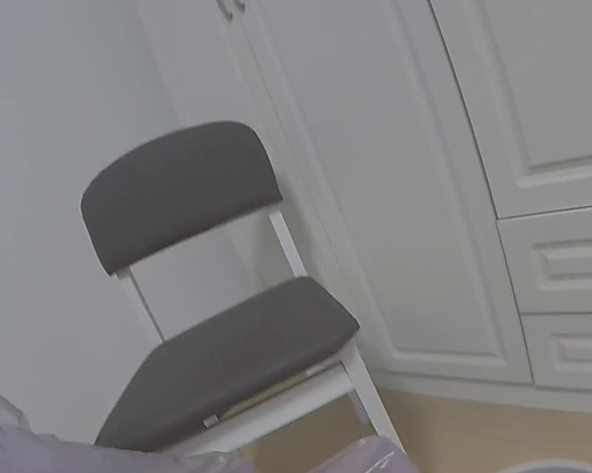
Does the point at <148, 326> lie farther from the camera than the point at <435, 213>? yes
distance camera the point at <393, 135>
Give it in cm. about 65.7 cm
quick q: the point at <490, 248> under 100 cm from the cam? yes
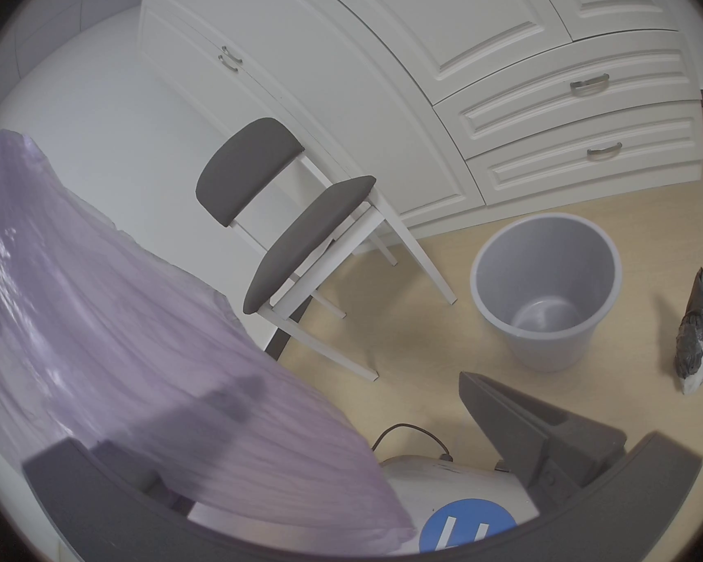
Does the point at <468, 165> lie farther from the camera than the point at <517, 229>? yes
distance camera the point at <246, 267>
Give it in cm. about 103.2 cm
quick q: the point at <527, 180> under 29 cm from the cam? no
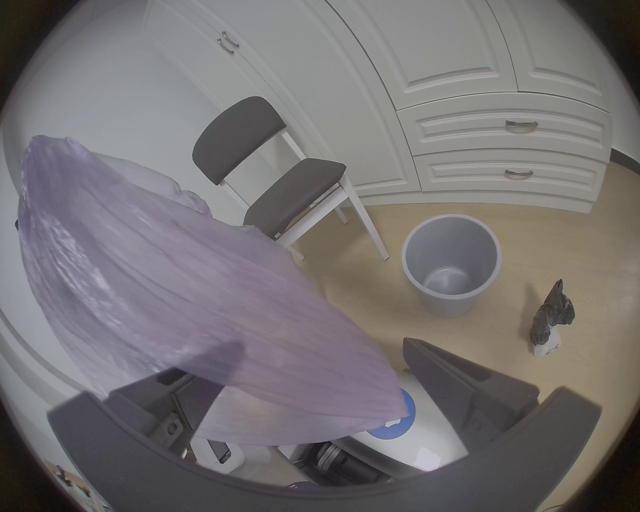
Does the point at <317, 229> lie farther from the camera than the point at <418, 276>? yes
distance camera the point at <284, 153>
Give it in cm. about 85.4 cm
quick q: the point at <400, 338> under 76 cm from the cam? yes
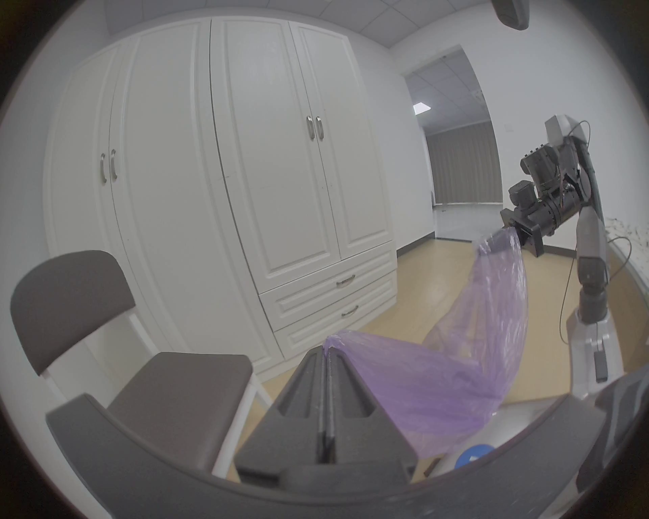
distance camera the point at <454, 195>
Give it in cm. about 497.2 cm
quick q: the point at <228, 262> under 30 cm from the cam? no
